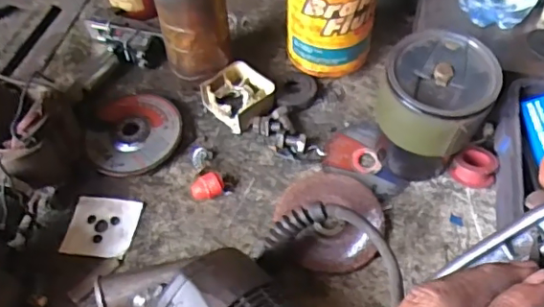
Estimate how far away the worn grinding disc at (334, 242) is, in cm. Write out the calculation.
Edge pixels: (273, 221), (384, 221)
True size: about 9.6 cm
Size in the image = 384 - 273 = 111 px
Focal length: about 550 px
Distance = focal length * true size / size in the image = 550 * 9.6 / 111 = 47.6 cm
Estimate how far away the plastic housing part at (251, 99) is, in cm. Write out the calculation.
Edge pixels: (215, 117), (265, 76)
True size: about 6.3 cm
Size in the image = sqrt((265 - 215)^2 + (117 - 76)^2) = 65 px
Distance = focal length * true size / size in the image = 550 * 6.3 / 65 = 53.3 cm
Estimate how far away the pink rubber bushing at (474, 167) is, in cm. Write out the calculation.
Edge pixels: (450, 167), (498, 167)
True size: about 4.4 cm
Size in the image = 498 - 450 = 48 px
Distance = focal length * true size / size in the image = 550 * 4.4 / 48 = 50.4 cm
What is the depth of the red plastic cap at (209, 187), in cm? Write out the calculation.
Edge pixels: (190, 186), (224, 186)
True size: about 3.0 cm
Size in the image = 224 - 190 = 34 px
Distance = focal length * true size / size in the image = 550 * 3.0 / 34 = 48.5 cm
